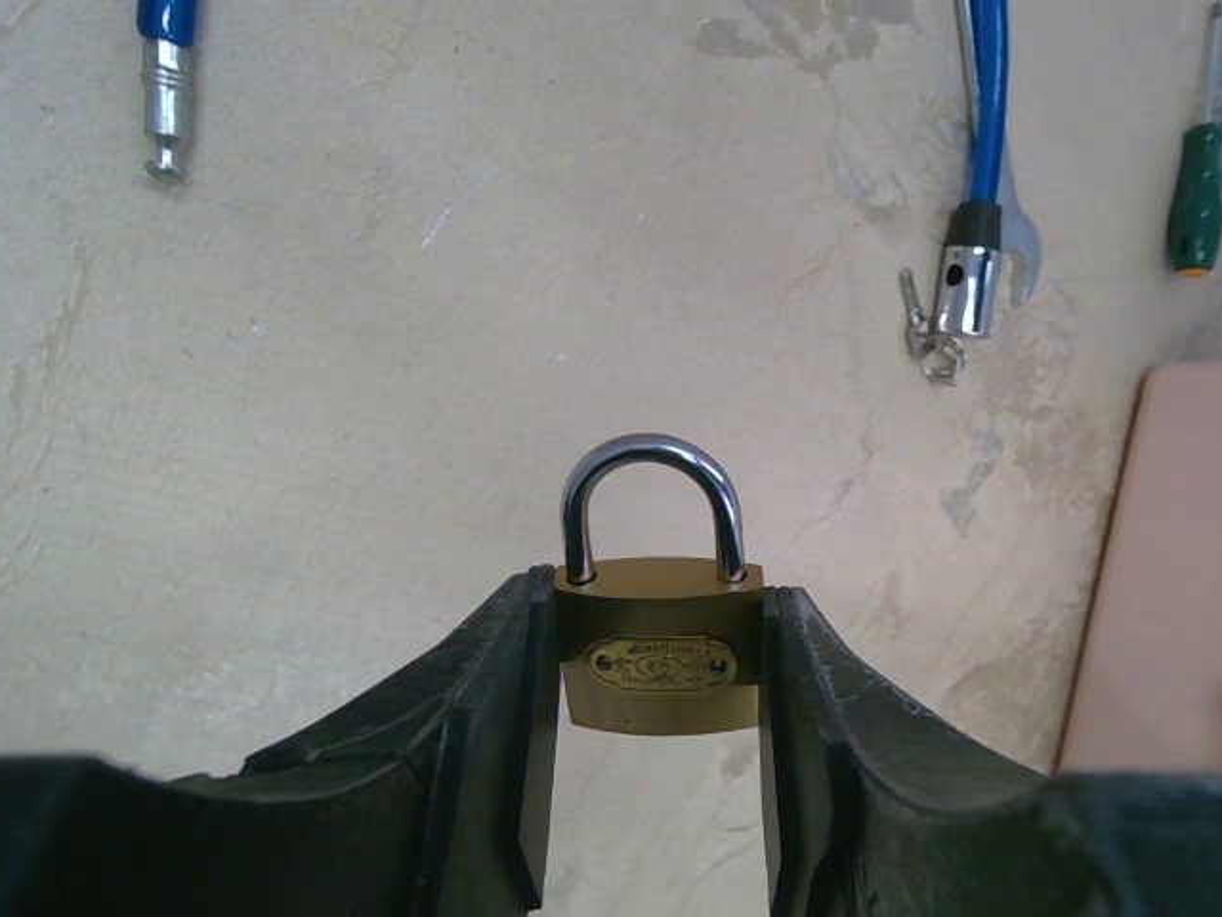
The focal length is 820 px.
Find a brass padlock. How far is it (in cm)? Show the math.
Location: (653, 612)
Endpoints: (556, 584), (762, 584)
Size in the image = 762 - 556 = 206 px
Physical size ~ 3.4 cm
Depth = focal length * physical size / size in the image = 820 * 3.4 / 206 = 13.5 cm
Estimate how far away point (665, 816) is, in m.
0.338
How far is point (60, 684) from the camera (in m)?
0.214
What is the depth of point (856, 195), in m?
0.346
